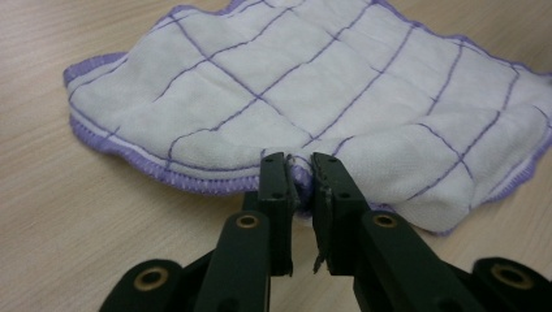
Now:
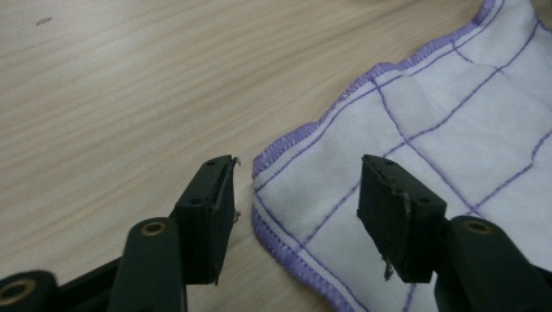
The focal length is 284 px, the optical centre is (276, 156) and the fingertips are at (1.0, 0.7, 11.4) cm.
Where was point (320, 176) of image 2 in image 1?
[129, 85]
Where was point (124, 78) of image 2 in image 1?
out of view
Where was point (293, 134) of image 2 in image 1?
[102, 57]
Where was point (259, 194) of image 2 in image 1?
[71, 100]
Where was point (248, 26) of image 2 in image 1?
out of view
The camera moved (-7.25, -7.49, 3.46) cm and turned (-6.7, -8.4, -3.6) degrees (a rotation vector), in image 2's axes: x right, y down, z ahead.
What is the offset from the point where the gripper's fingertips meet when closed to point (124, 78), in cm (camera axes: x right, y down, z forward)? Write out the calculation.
Match in image 1: out of view, so can't triangulate
Depth by eye ≈ 14.9 cm
Right of the camera = (x - centre x) · depth / focal length = (124 - 276) · 14.9 / 284 = -8.0 cm
Down from the camera = (y - centre y) · depth / focal length = (78 - 156) · 14.9 / 284 = -4.1 cm
From the fingertips = (right, down, depth) - fingertips = (-8.0, -4.1, 14.9) - (1.0, 0.7, 11.4) = (-9.0, -4.8, 3.5) cm
Is that point where the fingertips would close? no
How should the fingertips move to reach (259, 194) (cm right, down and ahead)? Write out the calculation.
Match in image 1: (71, 100)
Lens distortion: small
Corrected for the turn = (71, 100) rotated by (6.7, 8.4, 3.6) degrees = (128, 60)
Disparity in y = 60 - 194 = -134 px
Pixels from centre = 60 - 156 = -96 px
Depth = (focal length · move down - pixels from centre · move ahead) / disparity = (284 · (-7.49) - (-96) · 3.46) / (-134) = (-2127.16 - (-332.16)) / (-134) = -1795 / (-134) = 13.4 cm
Right of the camera = (x - centre x) · depth / focal length = (259 - 276) · 13.4 / 284 = -0.8 cm
Down from the camera = (y - centre y) · depth / focal length = (194 - 156) · 13.4 / 284 = 1.8 cm
From the fingertips = (right, down, depth) - fingertips = (-0.8, 1.8, 13.4) - (1.0, 0.7, 11.4) = (-1.8, 1.1, 2.0) cm
Is that point where the fingertips would close? no
